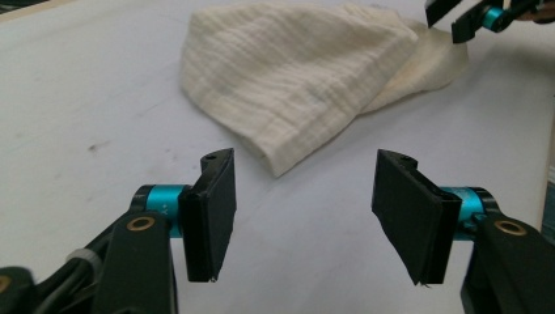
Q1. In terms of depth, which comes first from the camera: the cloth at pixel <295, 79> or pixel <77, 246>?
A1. pixel <77, 246>

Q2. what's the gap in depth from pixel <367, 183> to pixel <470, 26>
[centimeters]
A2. 4.3

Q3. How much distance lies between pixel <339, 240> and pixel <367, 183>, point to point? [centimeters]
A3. 4.7

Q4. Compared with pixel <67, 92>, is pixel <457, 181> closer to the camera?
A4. yes

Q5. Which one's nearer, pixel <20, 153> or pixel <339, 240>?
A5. pixel <339, 240>

